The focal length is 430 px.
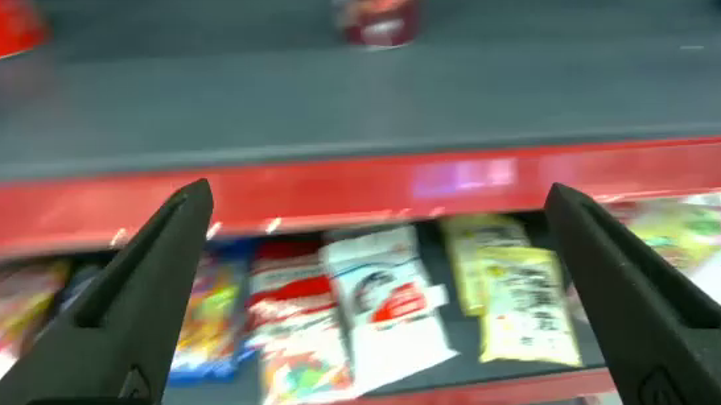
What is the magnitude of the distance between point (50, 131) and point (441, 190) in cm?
25.6

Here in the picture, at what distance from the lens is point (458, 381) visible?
584mm

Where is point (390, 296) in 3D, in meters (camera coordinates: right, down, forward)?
(0.042, 0.134, 0.617)

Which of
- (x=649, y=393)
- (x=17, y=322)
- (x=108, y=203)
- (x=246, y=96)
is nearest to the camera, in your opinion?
(x=649, y=393)

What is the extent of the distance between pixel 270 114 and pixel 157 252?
8.40 inches

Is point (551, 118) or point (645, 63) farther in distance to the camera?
point (645, 63)

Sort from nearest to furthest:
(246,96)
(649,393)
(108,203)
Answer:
(649,393) < (108,203) < (246,96)

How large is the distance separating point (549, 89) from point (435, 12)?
0.512 feet

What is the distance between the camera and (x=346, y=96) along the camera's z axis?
31.3cm

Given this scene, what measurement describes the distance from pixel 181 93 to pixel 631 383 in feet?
1.034

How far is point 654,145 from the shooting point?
28.6 centimetres

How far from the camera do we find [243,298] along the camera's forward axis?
62.7cm

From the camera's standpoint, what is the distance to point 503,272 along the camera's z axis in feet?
2.213

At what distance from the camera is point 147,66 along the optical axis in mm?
342

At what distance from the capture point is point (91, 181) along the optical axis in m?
0.246

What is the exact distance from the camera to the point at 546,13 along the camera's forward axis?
42.8 centimetres

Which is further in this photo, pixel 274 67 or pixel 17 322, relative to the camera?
pixel 17 322

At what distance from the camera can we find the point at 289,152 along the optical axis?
10.43 inches

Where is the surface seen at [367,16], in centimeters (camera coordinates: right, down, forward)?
(0.5, -14.9, 35.2)

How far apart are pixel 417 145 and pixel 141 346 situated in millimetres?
216

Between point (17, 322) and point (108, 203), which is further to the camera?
point (17, 322)

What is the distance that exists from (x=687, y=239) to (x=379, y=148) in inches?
19.86

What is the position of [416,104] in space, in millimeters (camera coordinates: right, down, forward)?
(39, -68, 306)
